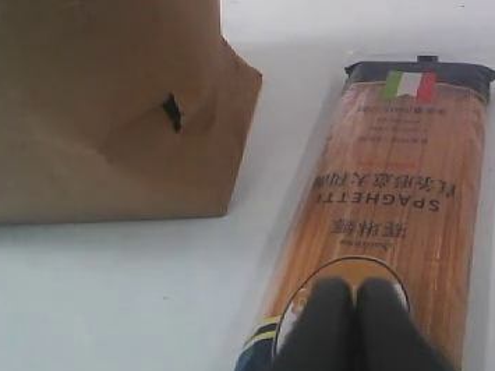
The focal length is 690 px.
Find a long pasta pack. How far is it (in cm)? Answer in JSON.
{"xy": [389, 205], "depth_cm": 32.5}
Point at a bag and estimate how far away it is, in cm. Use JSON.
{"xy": [73, 87], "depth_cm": 30.9}
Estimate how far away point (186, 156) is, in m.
0.37
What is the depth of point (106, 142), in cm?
33.3
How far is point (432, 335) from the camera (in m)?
0.27
